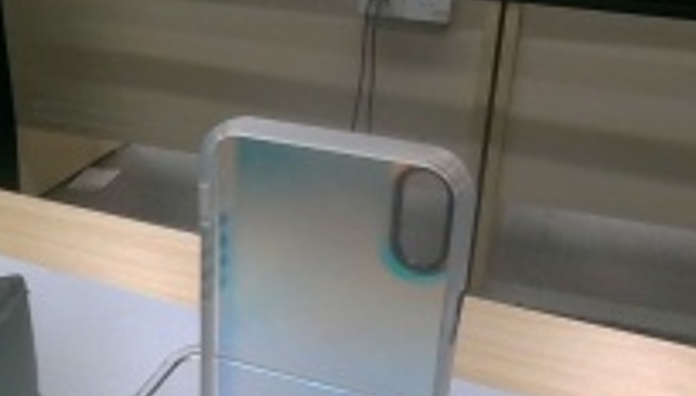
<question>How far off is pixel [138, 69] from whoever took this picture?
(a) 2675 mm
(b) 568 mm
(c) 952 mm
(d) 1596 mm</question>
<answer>(d)</answer>
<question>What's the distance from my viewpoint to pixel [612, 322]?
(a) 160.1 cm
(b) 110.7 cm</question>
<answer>(a)</answer>
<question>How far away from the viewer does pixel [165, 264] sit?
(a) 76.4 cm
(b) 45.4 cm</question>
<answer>(b)</answer>
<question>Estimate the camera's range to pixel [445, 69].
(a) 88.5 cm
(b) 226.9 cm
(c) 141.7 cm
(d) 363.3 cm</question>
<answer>(c)</answer>
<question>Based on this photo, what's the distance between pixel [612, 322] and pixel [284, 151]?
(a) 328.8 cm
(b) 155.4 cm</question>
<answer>(b)</answer>
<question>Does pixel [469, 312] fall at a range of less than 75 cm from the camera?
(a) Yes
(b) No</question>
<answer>(a)</answer>
